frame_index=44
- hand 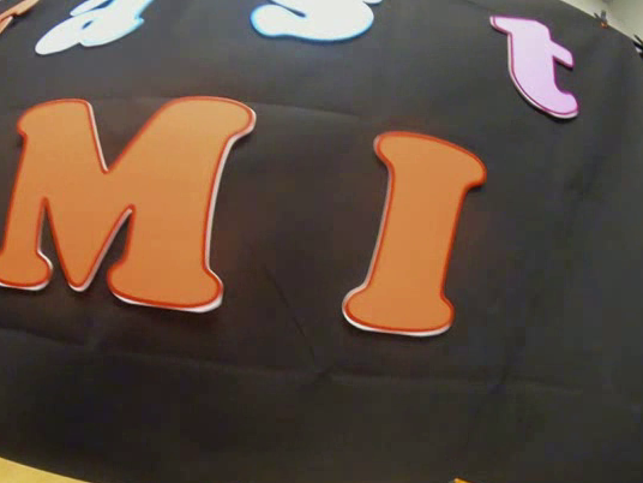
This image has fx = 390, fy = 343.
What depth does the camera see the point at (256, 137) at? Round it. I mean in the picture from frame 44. 46cm
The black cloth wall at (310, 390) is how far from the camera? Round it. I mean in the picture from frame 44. 49cm
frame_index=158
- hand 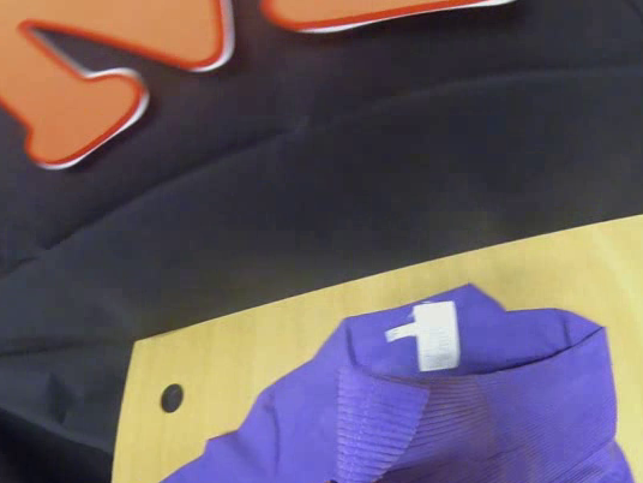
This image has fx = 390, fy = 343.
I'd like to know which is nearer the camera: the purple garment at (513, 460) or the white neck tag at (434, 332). the purple garment
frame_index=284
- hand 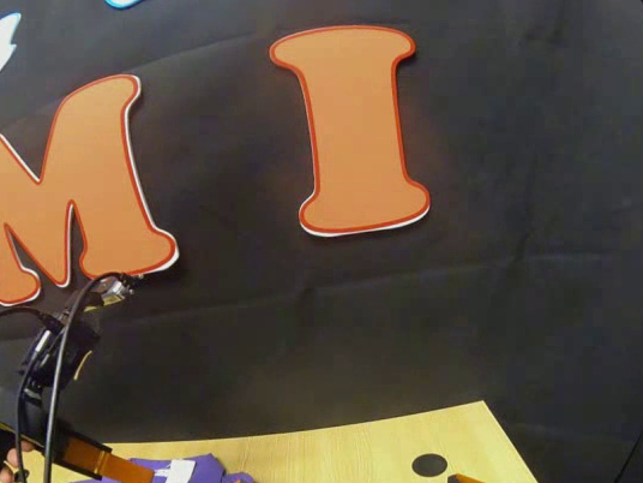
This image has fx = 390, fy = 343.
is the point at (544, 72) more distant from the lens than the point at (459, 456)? nope
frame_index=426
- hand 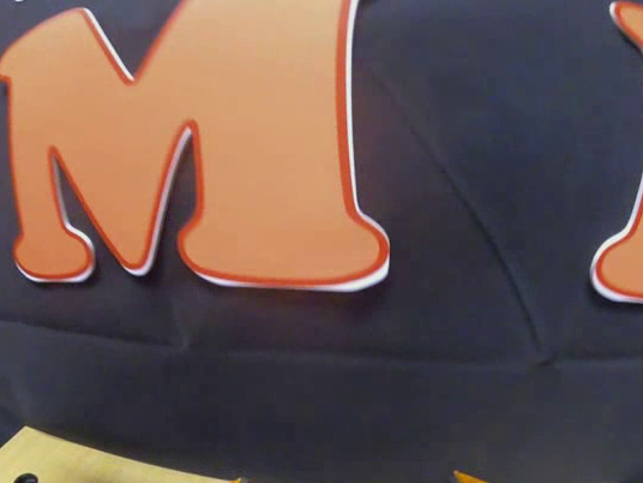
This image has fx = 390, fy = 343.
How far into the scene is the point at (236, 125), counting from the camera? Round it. 19cm
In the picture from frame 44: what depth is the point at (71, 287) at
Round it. 44cm
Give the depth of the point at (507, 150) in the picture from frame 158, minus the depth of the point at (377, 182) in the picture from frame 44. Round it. -18cm
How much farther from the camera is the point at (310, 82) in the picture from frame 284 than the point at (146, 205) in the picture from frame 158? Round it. 7cm
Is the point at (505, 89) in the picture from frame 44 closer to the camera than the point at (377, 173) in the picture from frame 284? nope
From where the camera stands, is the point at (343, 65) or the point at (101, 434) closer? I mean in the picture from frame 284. the point at (343, 65)
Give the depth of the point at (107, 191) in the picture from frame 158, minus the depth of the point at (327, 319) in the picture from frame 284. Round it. -21cm
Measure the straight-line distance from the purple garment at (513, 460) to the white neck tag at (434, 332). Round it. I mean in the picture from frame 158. 20cm
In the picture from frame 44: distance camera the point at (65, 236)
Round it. 43cm
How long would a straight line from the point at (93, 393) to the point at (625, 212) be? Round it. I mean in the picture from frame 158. 106cm
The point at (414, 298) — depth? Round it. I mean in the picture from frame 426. 22cm
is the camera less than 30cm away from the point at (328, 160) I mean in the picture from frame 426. yep
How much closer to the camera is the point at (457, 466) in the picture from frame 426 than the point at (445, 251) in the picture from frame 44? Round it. 21cm
